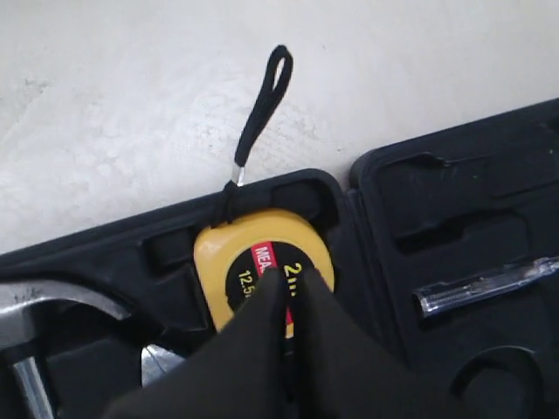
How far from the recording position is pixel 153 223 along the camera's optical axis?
0.619ft

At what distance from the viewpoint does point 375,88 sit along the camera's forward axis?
22.8 centimetres

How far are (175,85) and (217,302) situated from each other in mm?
108

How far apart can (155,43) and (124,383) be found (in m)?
0.16

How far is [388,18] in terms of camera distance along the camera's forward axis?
226 mm

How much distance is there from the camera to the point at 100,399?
0.624ft

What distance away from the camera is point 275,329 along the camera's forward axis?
3.28 inches

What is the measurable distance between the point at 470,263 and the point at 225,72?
0.505ft

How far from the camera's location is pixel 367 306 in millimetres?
200

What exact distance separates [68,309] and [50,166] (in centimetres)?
6.9

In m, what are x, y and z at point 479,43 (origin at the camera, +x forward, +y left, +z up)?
(0.232, -0.107, 0.080)

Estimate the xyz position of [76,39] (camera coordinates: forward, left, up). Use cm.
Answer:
(20.8, 9.7, 7.3)

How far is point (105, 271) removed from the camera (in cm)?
18.7

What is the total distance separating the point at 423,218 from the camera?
222 millimetres

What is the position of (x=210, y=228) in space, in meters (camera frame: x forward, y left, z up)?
(0.193, 0.031, -0.016)

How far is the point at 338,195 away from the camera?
0.20 metres

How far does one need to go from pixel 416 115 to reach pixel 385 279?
0.09m

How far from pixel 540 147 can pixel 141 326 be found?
209 mm

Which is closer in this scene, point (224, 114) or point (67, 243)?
point (67, 243)

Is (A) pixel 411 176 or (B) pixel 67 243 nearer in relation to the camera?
(B) pixel 67 243
